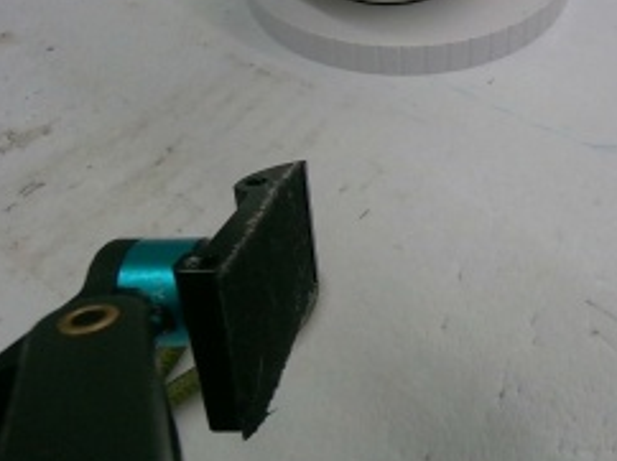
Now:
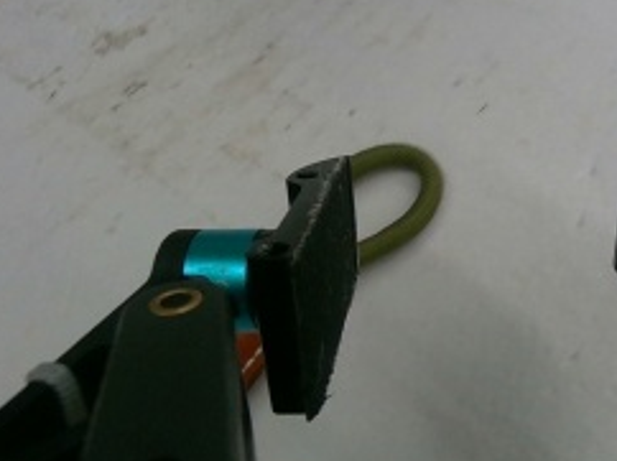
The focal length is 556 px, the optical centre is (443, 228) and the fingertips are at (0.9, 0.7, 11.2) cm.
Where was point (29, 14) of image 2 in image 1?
out of view
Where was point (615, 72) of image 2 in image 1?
[488, 180]
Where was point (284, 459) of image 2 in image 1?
out of view
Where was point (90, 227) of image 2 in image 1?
out of view
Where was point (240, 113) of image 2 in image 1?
[134, 215]
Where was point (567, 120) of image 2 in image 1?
[440, 227]
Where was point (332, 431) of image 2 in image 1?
out of view
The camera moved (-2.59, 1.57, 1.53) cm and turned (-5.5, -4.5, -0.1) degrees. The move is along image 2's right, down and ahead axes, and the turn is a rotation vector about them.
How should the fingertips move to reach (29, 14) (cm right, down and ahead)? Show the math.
In image 1: out of view, so can't triangulate
Depth by eye ≈ 22.7 cm
Right of the camera ≈ -17.1 cm
Down from the camera ≈ -8.9 cm
Offset = (right, down, depth) − fingertips = (-17.1, -8.9, 22.7) − (0.9, 0.7, 11.2) = (-18.0, -9.6, 11.5) cm
If I closed now, would that point be between the fingertips? no
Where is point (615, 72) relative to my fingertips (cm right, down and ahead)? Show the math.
In image 1: (488, 180)
Lens distortion: small
Without the rotation = (488, 180) rotated by (5.5, 4.5, 0.1) degrees = (533, 125)
Parallax in x = 533 − 615 = -82 px
Pixels from centre = 533 − 443 = 90 px
Depth = (focal length × move right − pixels from centre × move ahead) ÷ parallax = (556 × (-2.59) − 90 × 1.53) ÷ (-82) = (-1440.04 − 137.7) ÷ (-82) = -1577.74 ÷ (-82) = 19.2 cm
Right of the camera = (x − centre x) × depth ÷ focal length = (615 − 443) × 19.2 ÷ 556 = 5.9 cm
Down from the camera = (y − centre y) × depth ÷ focal length = (72 − 228) × 19.2 ÷ 556 = -5.4 cm
Offset = (right, down, depth) − fingertips = (5.9, -5.4, 19.2) − (0.9, 0.7, 11.2) = (5.0, -6.1, 8.0) cm
If I closed now, would that point be between the fingertips? no
